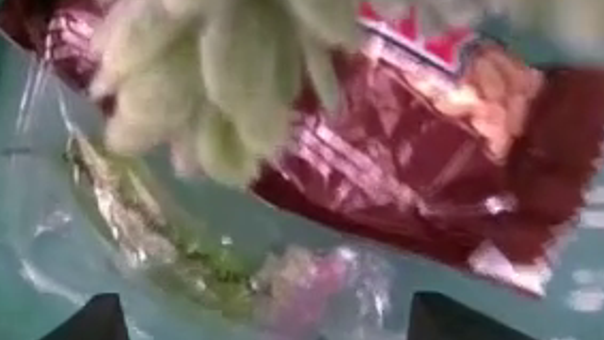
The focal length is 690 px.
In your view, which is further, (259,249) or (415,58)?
(259,249)

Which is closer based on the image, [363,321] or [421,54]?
[421,54]

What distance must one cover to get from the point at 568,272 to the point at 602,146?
0.082ft

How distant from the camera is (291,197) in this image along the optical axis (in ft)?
0.368

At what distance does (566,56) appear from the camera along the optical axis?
0.109m

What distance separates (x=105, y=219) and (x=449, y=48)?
0.069 meters

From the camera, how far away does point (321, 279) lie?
126mm

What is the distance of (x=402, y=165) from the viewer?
0.103m

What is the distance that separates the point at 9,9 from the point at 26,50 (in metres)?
0.011

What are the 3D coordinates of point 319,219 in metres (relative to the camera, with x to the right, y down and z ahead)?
(0.002, 0.008, 0.112)

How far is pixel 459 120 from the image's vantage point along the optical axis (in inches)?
4.00

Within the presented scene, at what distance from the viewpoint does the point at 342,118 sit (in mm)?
104

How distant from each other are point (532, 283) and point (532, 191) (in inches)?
0.50

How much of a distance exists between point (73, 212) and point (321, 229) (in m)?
0.048

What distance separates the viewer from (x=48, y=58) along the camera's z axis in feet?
0.364

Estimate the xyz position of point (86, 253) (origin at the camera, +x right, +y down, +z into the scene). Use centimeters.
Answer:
(-4.2, 1.6, 13.1)

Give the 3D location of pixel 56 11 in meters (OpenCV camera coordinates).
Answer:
(-0.039, -0.025, 0.108)

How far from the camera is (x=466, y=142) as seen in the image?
0.102m

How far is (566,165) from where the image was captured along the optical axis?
0.336ft

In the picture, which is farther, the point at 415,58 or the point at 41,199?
the point at 41,199
